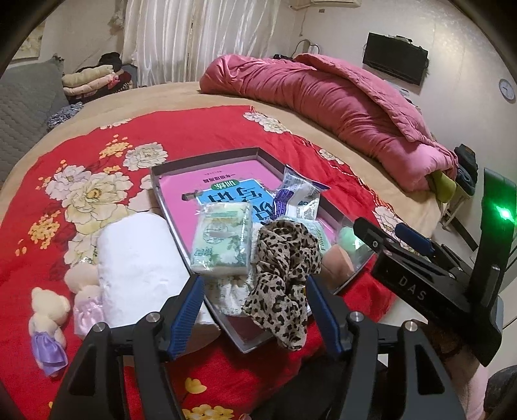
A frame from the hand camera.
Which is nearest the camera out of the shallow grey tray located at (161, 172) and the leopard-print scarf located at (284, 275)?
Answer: The leopard-print scarf
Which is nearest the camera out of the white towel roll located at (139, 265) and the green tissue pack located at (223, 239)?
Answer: The white towel roll
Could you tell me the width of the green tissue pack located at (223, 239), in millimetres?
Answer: 56 mm
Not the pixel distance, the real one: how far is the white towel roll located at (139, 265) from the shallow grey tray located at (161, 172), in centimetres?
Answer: 21.9 cm
